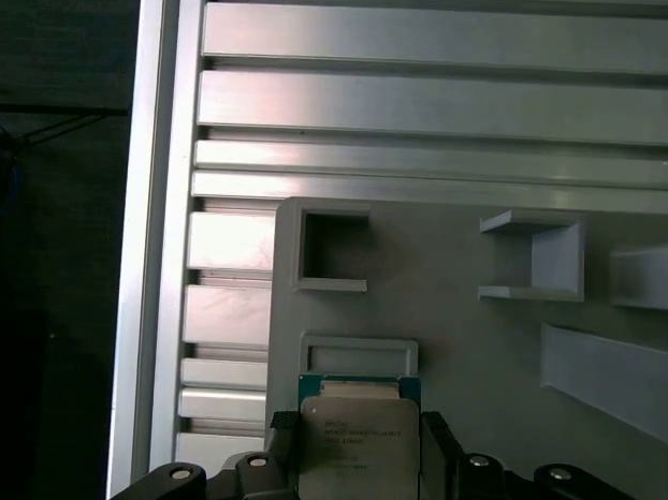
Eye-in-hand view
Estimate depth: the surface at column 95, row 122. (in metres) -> 1.105 m
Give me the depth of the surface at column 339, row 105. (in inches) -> 9.3 in
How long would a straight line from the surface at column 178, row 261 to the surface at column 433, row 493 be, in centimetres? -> 17.0 cm
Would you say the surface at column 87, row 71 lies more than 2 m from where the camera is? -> No
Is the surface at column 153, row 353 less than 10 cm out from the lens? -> No
